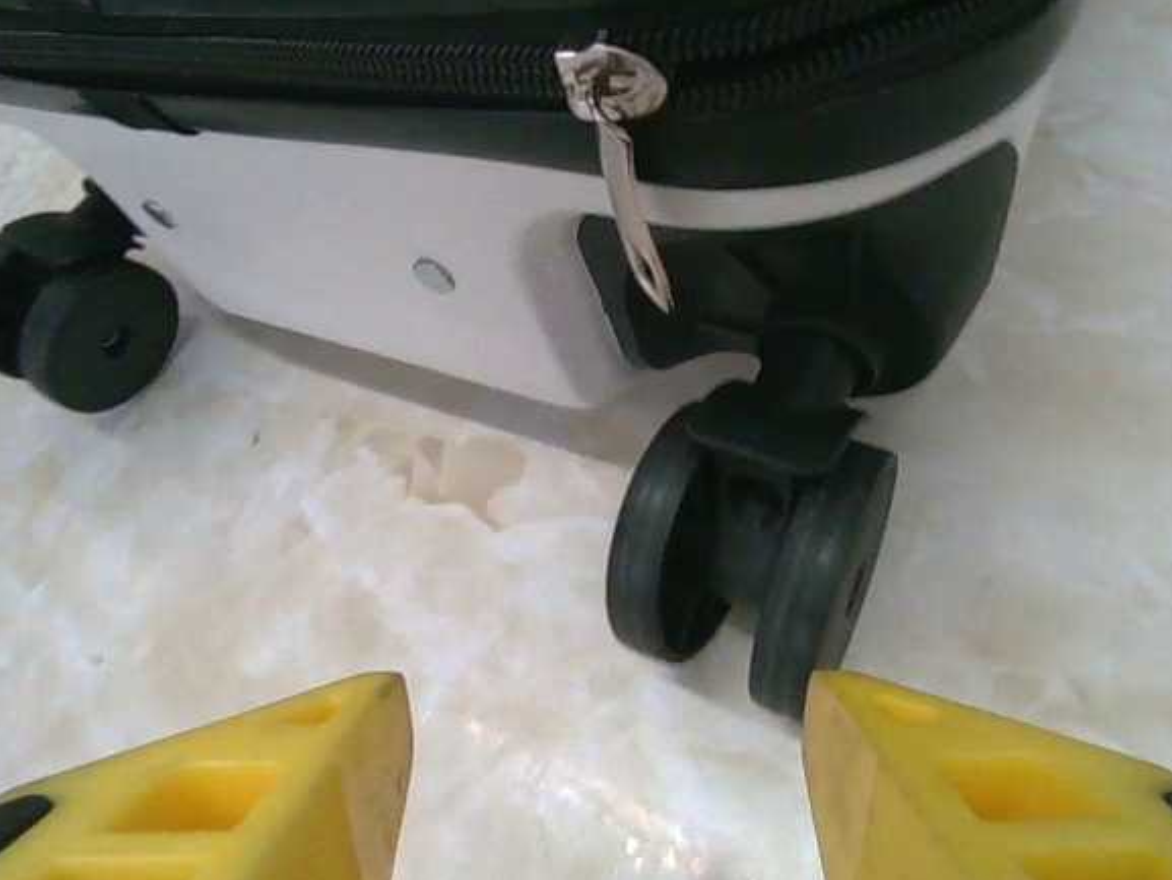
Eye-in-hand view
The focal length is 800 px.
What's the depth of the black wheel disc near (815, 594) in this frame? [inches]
5.5 in
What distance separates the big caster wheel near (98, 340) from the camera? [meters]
0.268 m
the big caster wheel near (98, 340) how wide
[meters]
0.051 m
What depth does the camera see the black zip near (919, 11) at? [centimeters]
10.0 cm
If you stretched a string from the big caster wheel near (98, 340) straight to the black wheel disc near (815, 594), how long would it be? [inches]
9.9 in
